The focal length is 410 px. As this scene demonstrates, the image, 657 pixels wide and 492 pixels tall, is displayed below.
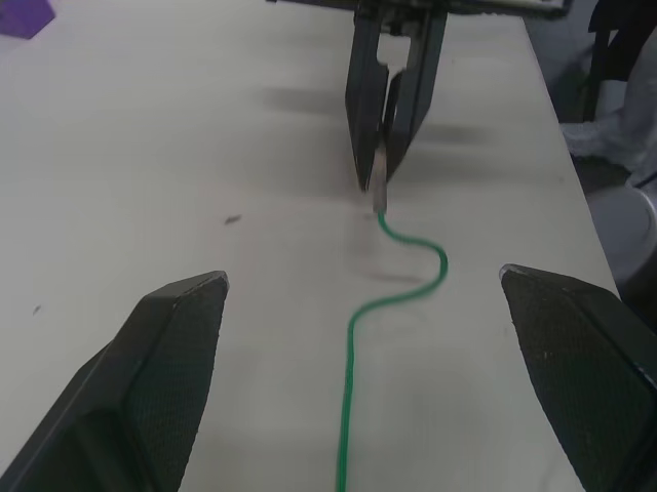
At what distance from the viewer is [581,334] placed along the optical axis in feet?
0.233

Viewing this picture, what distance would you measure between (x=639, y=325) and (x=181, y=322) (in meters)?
0.079

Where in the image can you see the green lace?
(397, 298)

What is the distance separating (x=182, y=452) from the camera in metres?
0.073

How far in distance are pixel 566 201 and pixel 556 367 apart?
0.445 feet

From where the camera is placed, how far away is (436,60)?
0.535 feet

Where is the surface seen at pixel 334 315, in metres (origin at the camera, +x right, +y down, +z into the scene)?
(0.002, 0.027, 0.156)

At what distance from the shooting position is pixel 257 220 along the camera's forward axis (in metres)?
0.182

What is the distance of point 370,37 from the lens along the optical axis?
0.525 feet

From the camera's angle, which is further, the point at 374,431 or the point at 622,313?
the point at 374,431

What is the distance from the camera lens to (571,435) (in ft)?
0.244

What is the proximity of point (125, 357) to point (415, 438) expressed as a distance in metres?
0.099

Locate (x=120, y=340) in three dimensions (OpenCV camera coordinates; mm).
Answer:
(-35, 16, 67)

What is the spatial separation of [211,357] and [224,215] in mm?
102

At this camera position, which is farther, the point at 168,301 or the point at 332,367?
the point at 332,367

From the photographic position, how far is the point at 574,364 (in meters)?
0.073

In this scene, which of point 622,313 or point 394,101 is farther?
point 394,101

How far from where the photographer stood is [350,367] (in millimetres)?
144
